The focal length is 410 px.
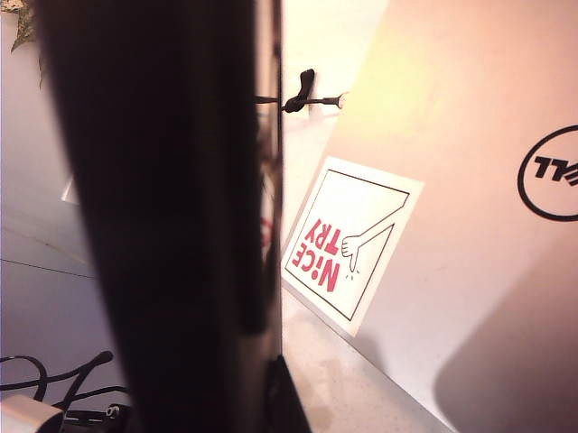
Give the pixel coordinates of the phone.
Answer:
(163, 207)

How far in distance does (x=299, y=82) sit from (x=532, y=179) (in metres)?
0.268

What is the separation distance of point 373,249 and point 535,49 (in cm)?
12.3

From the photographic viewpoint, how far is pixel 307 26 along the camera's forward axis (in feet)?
1.378

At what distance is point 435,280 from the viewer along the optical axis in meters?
0.194

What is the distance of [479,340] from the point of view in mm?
170

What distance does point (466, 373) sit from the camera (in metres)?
0.170

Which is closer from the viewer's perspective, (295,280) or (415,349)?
(415,349)

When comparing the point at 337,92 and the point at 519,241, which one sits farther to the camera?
the point at 337,92

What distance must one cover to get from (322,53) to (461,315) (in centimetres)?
28.2

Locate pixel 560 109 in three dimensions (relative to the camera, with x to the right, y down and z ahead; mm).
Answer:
(111, -44, 172)

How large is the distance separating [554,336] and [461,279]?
43 millimetres

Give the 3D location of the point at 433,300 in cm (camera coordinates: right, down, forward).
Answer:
(6.5, 4.0, 19.1)

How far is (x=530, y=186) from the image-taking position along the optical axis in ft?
0.565

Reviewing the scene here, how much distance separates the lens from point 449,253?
19.3cm

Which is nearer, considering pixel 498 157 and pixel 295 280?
pixel 498 157

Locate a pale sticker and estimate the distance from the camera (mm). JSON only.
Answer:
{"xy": [352, 239], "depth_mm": 245}

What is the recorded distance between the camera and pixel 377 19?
0.330 metres

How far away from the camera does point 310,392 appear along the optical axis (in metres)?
0.264
